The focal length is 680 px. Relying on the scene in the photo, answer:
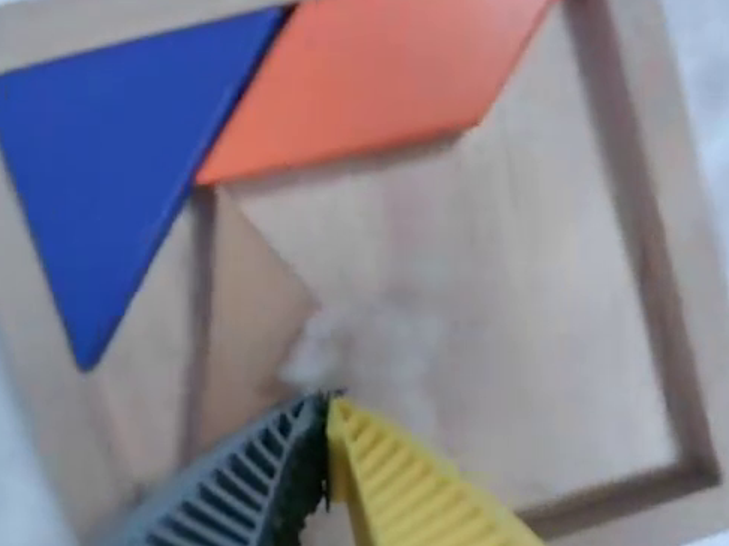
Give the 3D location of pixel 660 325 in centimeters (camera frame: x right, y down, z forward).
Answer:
(5.4, 1.0, 12.5)

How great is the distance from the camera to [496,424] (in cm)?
12.4

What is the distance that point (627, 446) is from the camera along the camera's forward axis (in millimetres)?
128

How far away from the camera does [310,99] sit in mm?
107

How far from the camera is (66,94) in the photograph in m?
0.10

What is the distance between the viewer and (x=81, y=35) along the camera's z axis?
4.05 inches

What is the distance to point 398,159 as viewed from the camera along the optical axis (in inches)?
4.52

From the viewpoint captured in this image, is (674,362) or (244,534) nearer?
(244,534)

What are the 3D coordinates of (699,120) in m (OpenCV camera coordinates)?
(0.058, -0.026, 0.120)

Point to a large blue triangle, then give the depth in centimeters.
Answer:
(96,157), 10.6 centimeters

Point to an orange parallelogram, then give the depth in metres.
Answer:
(394, 59), 0.107 metres

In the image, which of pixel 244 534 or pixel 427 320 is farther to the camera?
pixel 427 320

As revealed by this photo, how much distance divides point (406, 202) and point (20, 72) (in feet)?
0.21

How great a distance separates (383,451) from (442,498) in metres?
0.01

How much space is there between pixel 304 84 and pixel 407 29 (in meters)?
0.02

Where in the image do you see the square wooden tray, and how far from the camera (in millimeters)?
[678,308], 122 millimeters

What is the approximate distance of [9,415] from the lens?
0.371 feet

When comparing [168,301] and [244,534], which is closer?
[244,534]

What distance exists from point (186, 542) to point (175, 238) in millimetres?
48

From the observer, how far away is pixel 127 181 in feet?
0.35
